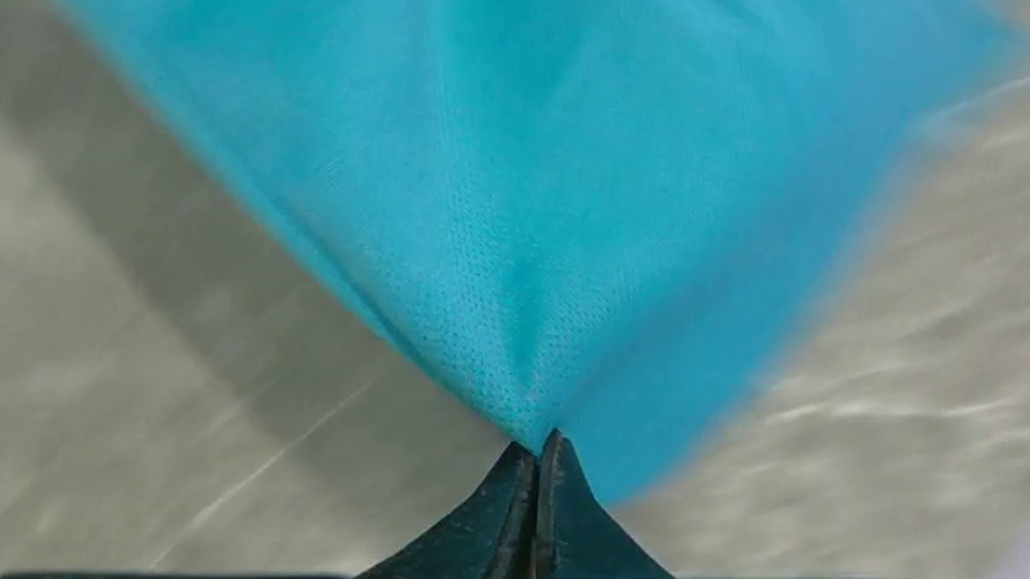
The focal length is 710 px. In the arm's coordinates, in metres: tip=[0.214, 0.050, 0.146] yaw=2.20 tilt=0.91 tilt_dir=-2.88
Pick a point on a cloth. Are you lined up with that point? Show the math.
Cloth: pixel (581, 161)
Spot straight below the gripper: (400, 395)
Offset right in the picture ≈ 0.076 m
Offset up in the picture ≈ 0.098 m
Picture right, in the arm's axes = (cos(yaw), sin(yaw)) = (cos(2.20), sin(2.20)) = (-0.589, 0.808)
Picture up, in the arm's axes = (-sin(yaw), cos(yaw)) = (-0.808, -0.589)
Move = offset right · picture right + offset up · picture up = 0.076 · (-0.589, 0.808) + 0.098 · (-0.808, -0.589) = (-0.124, 0.004) m
New position = tip + move = (0.214, 0.050) + (-0.124, 0.004) = (0.090, 0.054) m
Length of the move = √((-0.124)² + 0.004²) = 0.124 m
Lined up (within 0.02 m)? 0.124 ≥ 0.02, so no
